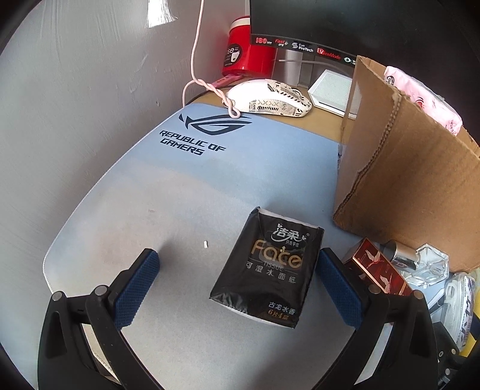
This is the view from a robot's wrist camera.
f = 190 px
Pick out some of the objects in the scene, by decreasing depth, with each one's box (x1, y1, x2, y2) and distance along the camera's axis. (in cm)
red canister: [222, 16, 277, 78], 27.3 cm
pink cable: [182, 0, 241, 119], 21.7 cm
white computer mouse: [226, 79, 312, 117], 20.0 cm
grey mouse pad: [44, 104, 358, 390], 14.8 cm
black tissue pack: [210, 207, 324, 328], 9.0 cm
red patterned box: [344, 238, 412, 296], 8.9 cm

